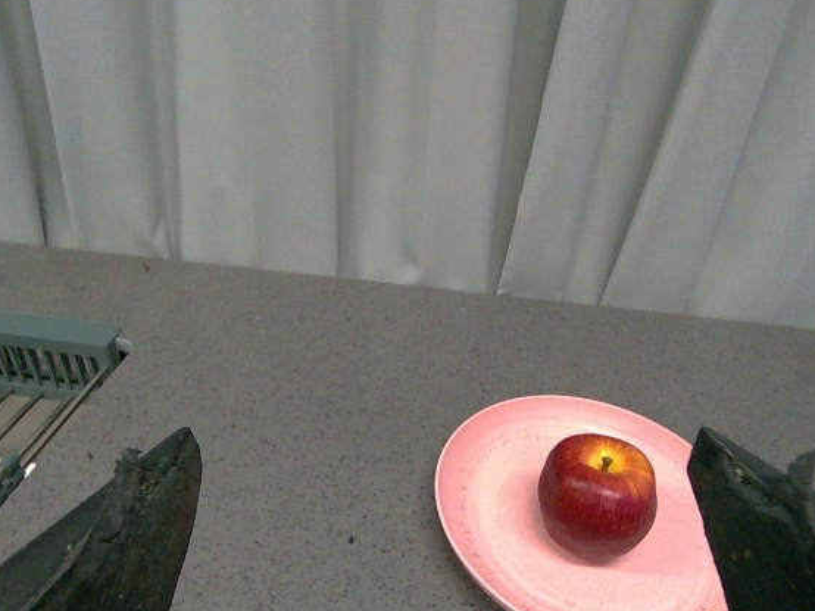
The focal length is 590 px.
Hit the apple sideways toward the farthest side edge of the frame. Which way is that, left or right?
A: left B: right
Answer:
A
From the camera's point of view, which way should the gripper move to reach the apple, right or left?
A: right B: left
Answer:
A
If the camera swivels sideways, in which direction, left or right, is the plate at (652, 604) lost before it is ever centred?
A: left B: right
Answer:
A
